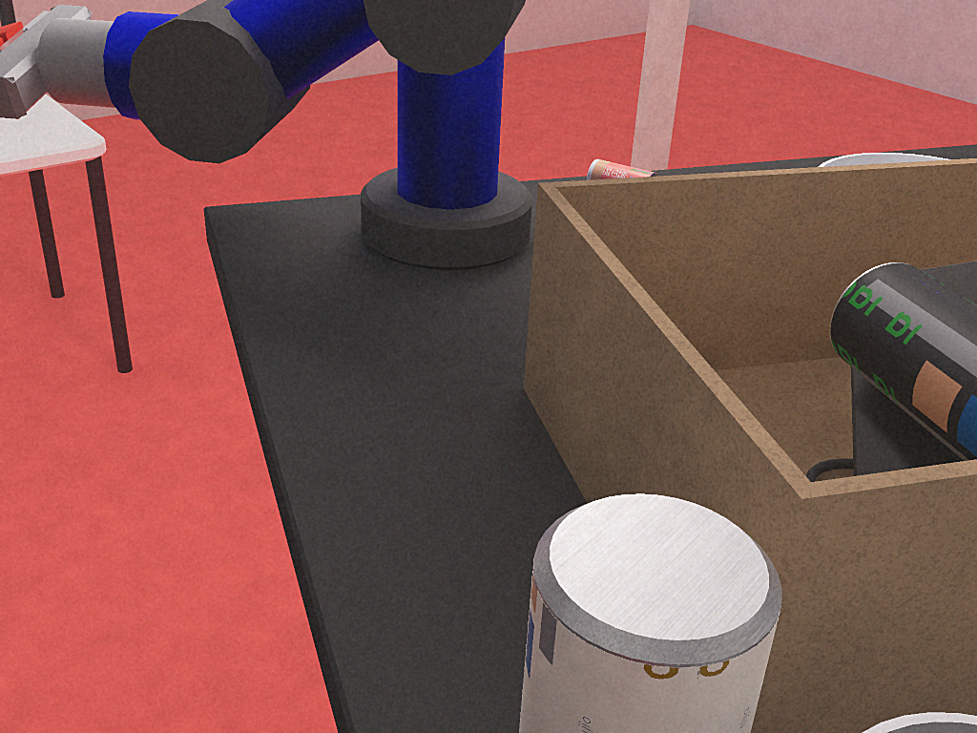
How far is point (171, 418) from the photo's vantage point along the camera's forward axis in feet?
6.312

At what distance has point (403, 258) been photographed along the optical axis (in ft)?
2.336

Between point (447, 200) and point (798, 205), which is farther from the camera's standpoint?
point (447, 200)

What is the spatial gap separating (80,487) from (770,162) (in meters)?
1.280

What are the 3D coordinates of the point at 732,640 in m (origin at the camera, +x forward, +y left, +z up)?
(0.260, -0.060, -0.067)

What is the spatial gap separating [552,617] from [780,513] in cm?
9.3

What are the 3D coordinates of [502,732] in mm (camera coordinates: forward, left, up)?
(383, -5, -132)

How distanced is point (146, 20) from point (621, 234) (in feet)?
1.199

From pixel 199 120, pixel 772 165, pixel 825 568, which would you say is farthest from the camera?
pixel 772 165

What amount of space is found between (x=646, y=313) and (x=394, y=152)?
288.8cm

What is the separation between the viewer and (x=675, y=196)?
54.3 cm

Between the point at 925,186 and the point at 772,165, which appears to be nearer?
the point at 925,186

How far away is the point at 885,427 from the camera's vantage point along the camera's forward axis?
491 millimetres

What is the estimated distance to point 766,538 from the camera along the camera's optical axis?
33.5 cm

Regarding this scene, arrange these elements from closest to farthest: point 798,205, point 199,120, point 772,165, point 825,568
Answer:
point 825,568 < point 798,205 < point 199,120 < point 772,165

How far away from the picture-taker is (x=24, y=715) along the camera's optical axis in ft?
4.387

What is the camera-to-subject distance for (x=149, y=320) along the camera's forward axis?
223.7cm

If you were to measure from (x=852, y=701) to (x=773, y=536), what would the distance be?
8.4 centimetres

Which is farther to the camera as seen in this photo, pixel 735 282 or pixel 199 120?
pixel 199 120

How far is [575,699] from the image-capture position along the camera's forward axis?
273 millimetres

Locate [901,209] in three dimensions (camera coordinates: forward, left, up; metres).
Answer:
(0.585, -0.228, 0.087)

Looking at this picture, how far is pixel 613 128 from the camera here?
350.1cm
